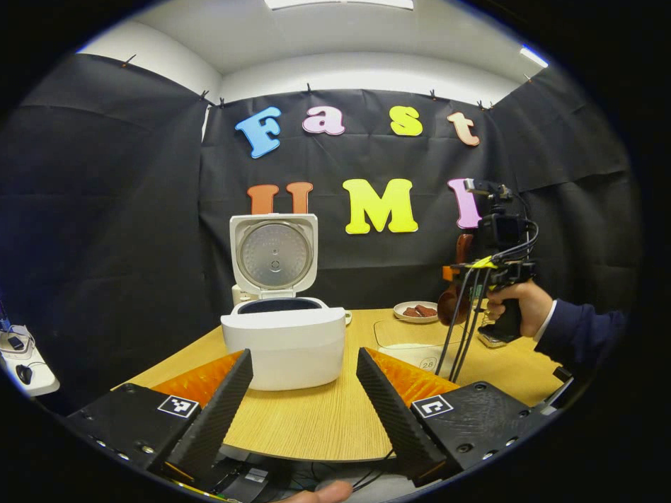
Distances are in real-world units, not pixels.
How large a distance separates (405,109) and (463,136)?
352mm

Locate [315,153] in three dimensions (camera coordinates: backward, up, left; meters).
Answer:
(-0.982, 0.528, 0.086)

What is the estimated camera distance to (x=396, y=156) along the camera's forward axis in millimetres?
974

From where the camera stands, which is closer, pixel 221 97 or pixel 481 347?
pixel 481 347

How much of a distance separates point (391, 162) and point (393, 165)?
0.74 inches

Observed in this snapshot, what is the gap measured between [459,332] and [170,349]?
3.677 ft

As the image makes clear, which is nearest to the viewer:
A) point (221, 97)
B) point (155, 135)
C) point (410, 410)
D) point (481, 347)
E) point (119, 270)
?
point (410, 410)

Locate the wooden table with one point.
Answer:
(313, 427)

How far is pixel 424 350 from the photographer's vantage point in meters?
0.472

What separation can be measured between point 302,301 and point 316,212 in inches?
21.36

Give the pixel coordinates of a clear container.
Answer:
(420, 335)

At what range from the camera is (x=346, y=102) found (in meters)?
0.967

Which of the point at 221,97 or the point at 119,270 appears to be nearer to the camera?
the point at 119,270

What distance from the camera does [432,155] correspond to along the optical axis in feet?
3.160

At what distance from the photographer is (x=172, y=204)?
0.784 metres

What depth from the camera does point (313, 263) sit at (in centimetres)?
59.8

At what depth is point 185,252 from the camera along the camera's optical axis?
849 millimetres

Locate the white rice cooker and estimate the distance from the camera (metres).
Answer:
(284, 346), 0.311 metres

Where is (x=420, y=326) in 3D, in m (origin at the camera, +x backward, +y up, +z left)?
(-0.660, -0.272, -0.279)

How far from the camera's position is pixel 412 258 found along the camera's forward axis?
38.33 inches
